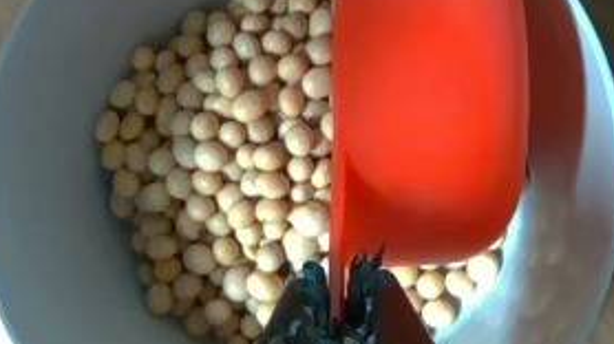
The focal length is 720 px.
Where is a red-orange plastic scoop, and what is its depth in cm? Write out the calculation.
Pixel: (429, 12)
Edge pixels: (333, 96), (525, 98)
Size in pixels = √((525 - 333)² + (98 - 96)²) = 192 px
True size ≈ 3.0 cm
Distance = focal length × true size / size in pixels = 720 × 3.0 / 192 = 11.2 cm
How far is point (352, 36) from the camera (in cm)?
11.1
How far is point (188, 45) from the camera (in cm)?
17.0
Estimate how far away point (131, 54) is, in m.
0.171
